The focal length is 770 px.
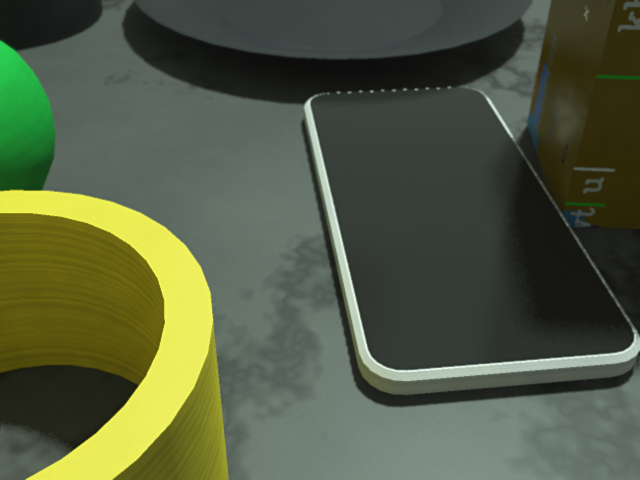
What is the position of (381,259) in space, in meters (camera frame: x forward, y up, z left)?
(0.222, -0.006, -0.018)

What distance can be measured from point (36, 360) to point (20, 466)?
3.1 cm

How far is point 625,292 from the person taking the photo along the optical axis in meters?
0.224

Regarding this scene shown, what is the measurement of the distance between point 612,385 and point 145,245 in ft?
0.397

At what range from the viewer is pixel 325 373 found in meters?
0.198

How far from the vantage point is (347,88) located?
32.6 cm

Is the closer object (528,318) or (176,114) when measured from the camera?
(528,318)

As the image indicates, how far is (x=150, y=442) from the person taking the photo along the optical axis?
0.121 m

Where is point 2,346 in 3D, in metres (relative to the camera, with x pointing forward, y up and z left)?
(0.192, -0.026, 0.079)

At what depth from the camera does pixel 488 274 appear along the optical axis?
8.54 inches

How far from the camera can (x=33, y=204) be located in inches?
6.79

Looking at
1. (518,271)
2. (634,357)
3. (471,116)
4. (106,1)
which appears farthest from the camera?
(106,1)

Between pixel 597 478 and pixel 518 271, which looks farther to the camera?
pixel 518 271

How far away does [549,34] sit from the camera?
0.895ft

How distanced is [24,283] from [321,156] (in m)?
0.117

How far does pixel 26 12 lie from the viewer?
34.6 cm
